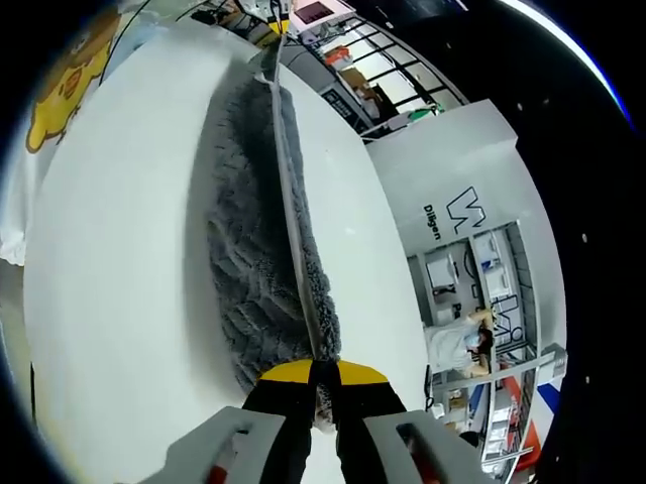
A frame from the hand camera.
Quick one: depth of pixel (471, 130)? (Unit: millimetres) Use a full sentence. From the viewpoint of this photo, pixel (471, 130) is 1860 mm away.
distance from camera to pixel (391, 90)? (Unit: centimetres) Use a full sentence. The estimated depth of pixel (391, 90) from the camera is 296.8 cm.
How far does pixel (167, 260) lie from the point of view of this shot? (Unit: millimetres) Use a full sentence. Pixel (167, 260) has a depth from the camera of 166 mm.
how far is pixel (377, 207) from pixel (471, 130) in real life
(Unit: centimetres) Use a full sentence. distance from pixel (471, 130) to pixel (377, 207) is roughly 243.8 cm
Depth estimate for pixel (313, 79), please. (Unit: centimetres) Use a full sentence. The distance between the lens and pixel (313, 79) is 159.6 cm.
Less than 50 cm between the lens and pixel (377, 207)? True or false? False
